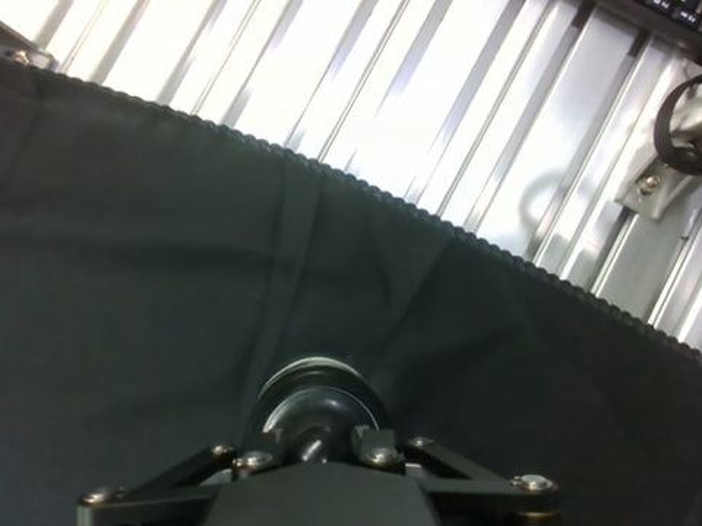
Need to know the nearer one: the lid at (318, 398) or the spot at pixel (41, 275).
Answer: It looks like the lid at (318, 398) is nearer.
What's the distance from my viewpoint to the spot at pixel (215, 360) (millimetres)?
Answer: It's 379 millimetres away.
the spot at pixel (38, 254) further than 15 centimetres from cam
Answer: yes
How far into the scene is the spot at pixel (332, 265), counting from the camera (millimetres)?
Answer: That's 386 millimetres.
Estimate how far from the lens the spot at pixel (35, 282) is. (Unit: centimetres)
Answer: Maybe 37.2 centimetres.
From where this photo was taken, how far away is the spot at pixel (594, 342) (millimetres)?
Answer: Looks like 396 millimetres.
